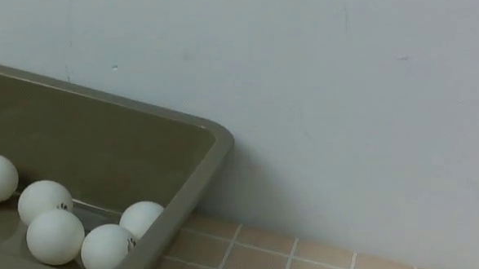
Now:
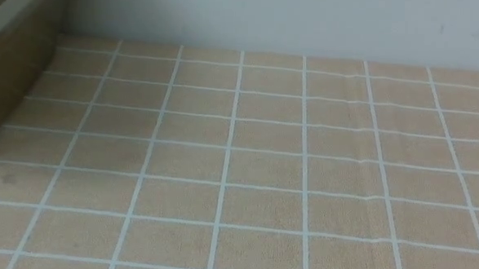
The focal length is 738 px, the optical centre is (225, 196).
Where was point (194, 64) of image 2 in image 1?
[306, 264]
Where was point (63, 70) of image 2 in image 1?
[182, 256]
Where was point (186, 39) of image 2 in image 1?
[302, 232]
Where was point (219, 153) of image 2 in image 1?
out of view
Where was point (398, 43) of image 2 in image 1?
out of view
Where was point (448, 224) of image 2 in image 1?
out of view
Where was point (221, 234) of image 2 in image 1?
out of view
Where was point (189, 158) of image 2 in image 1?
out of view
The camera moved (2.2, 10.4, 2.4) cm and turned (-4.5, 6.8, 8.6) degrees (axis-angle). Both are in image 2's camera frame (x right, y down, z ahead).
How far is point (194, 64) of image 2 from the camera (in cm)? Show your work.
Match in image 1: (306, 264)
Lens distortion: small
With the camera's turn undone = (306, 264) rotated by (4.5, -6.8, -8.6) degrees = (223, 200)
Parallax in y = 200 - 64 = 136 px
Pixels from centre = 200 - 196 = 4 px
Depth = (focal length * move down - pixels from centre * move ahead) / parallax = (738 * 10.4 - 4 * 2.4) / 136 = (7675.2 - 9.6) / 136 = 7665.6 / 136 = 56.4 cm
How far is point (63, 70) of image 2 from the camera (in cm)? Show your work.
Match in image 1: (182, 256)
Lens distortion: small
With the camera's turn undone = (182, 256) rotated by (4.5, -6.8, -8.6) degrees = (99, 211)
Parallax in y = 211 - 70 = 141 px
Pixels from centre = 211 - 196 = 15 px
Depth = (focal length * move down - pixels from centre * move ahead) / parallax = (738 * 10.4 - 15 * 2.4) / 141 = (7675.2 - 36) / 141 = 7639.2 / 141 = 54.2 cm
